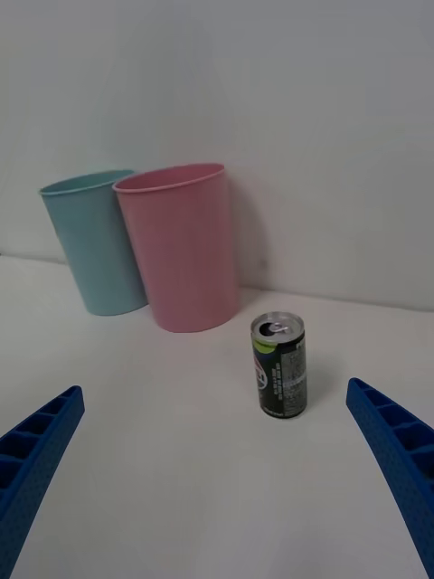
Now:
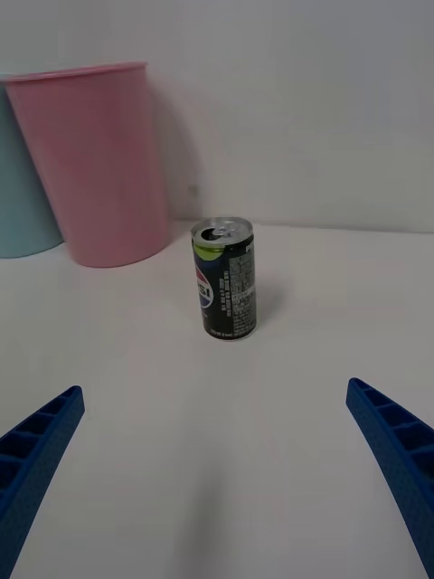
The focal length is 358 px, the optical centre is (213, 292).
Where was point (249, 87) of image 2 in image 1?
[315, 182]
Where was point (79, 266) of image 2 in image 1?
[159, 328]
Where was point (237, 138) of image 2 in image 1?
[303, 223]
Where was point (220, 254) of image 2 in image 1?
[273, 350]
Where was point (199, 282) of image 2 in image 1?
[256, 367]
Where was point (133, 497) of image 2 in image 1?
[184, 554]
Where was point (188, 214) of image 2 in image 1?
[257, 284]
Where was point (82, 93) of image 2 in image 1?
[172, 200]
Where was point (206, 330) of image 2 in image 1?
[261, 407]
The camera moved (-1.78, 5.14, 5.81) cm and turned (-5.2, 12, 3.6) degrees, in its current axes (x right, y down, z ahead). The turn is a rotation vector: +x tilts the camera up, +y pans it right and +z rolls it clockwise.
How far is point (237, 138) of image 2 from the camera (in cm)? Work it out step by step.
In image 1: (303, 223)
Lens distortion: small
Without the rotation = (303, 223) rotated by (5.2, -12, -3.6) degrees = (222, 188)
Parallax in y = 188 − 138 = 50 px
Pixels from centre = 188 − 292 = -104 px
Depth = (focal length × move down − pixels from centre × move ahead) ÷ parallax = (358 × 5.14 − (-104) × 5.81) ÷ 50 = (1840.12 − (-604.24)) ÷ 50 = 2444.36 ÷ 50 = 48.9 cm
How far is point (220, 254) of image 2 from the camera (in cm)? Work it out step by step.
In image 1: (273, 350)
Lens distortion: small
Without the rotation = (273, 350) rotated by (5.2, -12, -3.6) degrees = (200, 315)
Parallax in y = 315 − 254 = 61 px
Pixels from centre = 315 − 292 = 23 px
Depth = (focal length × move down − pixels from centre × move ahead) ÷ parallax = (358 × 5.14 − 23 × 5.81) ÷ 61 = (1840.12 − 133.63) ÷ 61 = 1706.49 ÷ 61 = 28.0 cm
